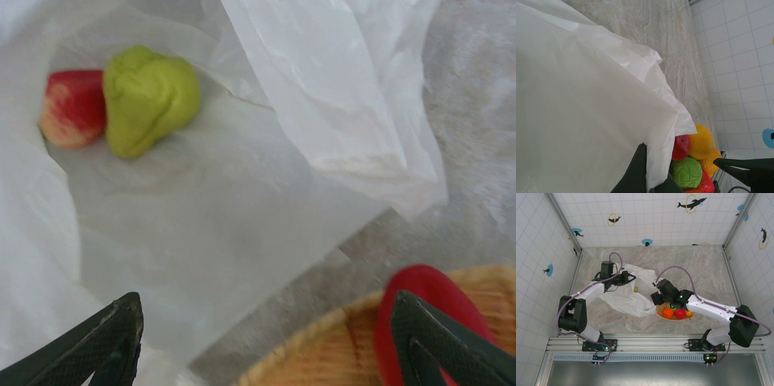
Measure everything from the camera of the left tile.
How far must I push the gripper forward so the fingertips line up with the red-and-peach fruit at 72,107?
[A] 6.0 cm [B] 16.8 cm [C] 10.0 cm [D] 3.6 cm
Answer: B
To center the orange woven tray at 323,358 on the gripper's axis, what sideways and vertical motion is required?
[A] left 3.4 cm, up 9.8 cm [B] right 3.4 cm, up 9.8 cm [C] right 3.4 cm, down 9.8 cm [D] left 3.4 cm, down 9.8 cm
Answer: C
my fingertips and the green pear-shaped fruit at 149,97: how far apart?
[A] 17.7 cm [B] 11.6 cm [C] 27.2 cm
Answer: A
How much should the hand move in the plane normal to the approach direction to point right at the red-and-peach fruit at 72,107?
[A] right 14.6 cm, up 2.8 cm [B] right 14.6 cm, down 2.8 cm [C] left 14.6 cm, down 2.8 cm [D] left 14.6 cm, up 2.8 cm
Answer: D
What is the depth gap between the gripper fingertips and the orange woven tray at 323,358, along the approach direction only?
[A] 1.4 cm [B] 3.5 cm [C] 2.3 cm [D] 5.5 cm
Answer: D
